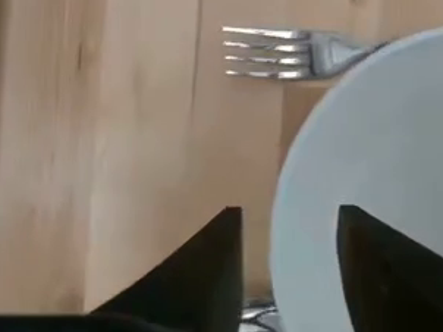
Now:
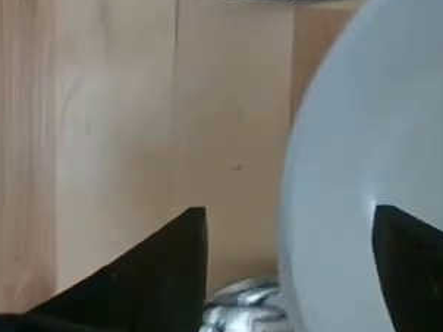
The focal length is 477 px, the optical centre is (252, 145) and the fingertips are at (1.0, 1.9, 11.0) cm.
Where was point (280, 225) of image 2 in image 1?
[271, 250]
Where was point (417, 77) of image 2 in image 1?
[374, 140]
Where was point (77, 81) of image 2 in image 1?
[112, 136]
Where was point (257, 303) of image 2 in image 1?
[251, 320]
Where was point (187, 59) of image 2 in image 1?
[200, 121]
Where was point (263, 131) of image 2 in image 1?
[254, 179]
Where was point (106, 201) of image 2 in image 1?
[129, 230]
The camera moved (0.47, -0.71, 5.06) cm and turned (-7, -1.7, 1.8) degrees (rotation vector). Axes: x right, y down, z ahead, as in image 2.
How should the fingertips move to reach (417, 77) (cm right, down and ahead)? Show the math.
In image 1: (374, 140)
Lens distortion: small
Corrected for the turn = (374, 140) rotated by (7, 1.7, -1.8) degrees = (389, 77)
Disparity in x = 389 - 417 = -28 px
Pixels from centre = 389 - 252 = 137 px
Depth = (focal length * move right - pixels from centre * move ahead) / disparity = (477 * 0.47 - 137 * 5.06) / (-28) = (224.19 - 693.22) / (-28) = -469.03 / (-28) = 16.8 cm
Right of the camera = (x - centre x) * depth / focal length = (417 - 252) * 16.8 / 477 = 5.8 cm
Down from the camera = (y - centre y) * depth / focal length = (77 - 145) * 16.8 / 477 = -2.4 cm
From the fingertips = (right, down, depth) - fingertips = (5.8, -2.4, 16.8) - (1.0, 1.9, 11.0) = (4.8, -4.3, 5.8) cm
Is that point where the fingertips would close? no
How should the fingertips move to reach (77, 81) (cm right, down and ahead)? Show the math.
In image 1: (112, 136)
Lens distortion: small
Corrected for the turn = (112, 136) rotated by (7, 1.7, -1.8) degrees = (125, 82)
Disparity in x = 125 - 77 = 48 px
Pixels from centre = 125 - 252 = -127 px
Depth = (focal length * move right - pixels from centre * move ahead) / disparity = (477 * 0.47 - (-127) * 5.06) / 48 = (224.19 - (-642.62)) / 48 = 866.81 / 48 = 18.1 cm
Right of the camera = (x - centre x) * depth / focal length = (77 - 252) * 18.1 / 477 = -6.6 cm
Down from the camera = (y - centre y) * depth / focal length = (81 - 145) * 18.1 / 477 = -2.4 cm
From the fingertips = (right, down, depth) - fingertips = (-6.6, -2.4, 18.1) - (1.0, 1.9, 11.0) = (-7.6, -4.3, 7.1) cm
Is that point where the fingertips would close? no
